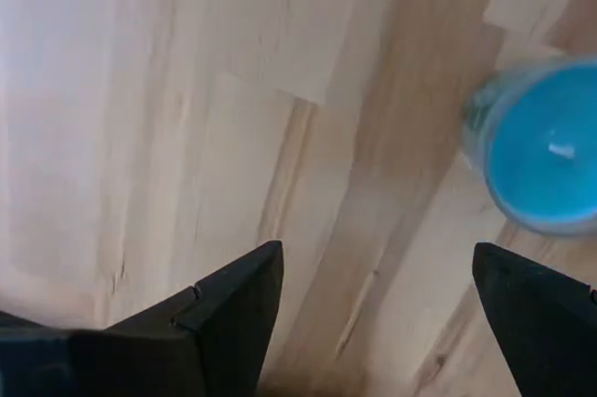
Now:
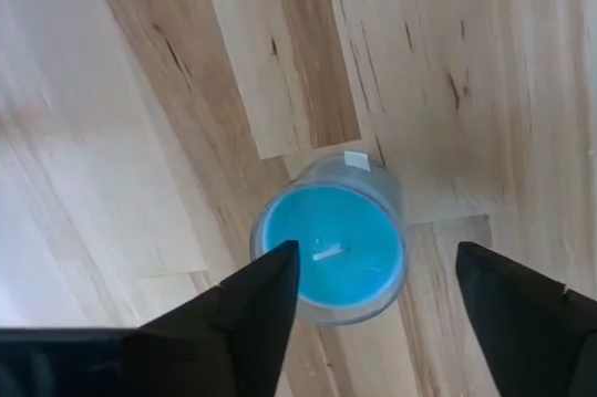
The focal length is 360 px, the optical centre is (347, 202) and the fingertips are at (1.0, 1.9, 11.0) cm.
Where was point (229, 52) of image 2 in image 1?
out of view
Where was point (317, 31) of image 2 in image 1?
out of view
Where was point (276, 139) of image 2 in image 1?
[515, 12]
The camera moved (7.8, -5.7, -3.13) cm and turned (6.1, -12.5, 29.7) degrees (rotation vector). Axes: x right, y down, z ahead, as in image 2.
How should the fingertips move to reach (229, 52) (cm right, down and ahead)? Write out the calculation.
Same point in image 1: out of view, so can't triangulate
Depth by eye: about 14.5 cm
Right of the camera = (x - centre x) * depth / focal length = (229 - 347) * 14.5 / 360 = -4.8 cm
Down from the camera = (y - centre y) * depth / focal length = (52 - 202) * 14.5 / 360 = -6.0 cm
From the fingertips = (right, down, depth) - fingertips = (-4.8, -6.0, 14.5) - (1.0, 1.9, 11.0) = (-5.8, -7.9, 3.5) cm
Between the fingers? no
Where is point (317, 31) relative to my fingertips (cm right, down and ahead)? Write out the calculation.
Same point in image 1: out of view, so can't triangulate
Depth by eye: about 13.7 cm
Right of the camera = (x - centre x) * depth / focal length = (317 - 347) * 13.7 / 360 = -1.1 cm
Down from the camera = (y - centre y) * depth / focal length = (31 - 202) * 13.7 / 360 = -6.5 cm
From the fingertips = (right, down, depth) - fingertips = (-1.1, -6.5, 13.7) - (1.0, 1.9, 11.0) = (-2.1, -8.4, 2.7) cm
Between the fingers? no
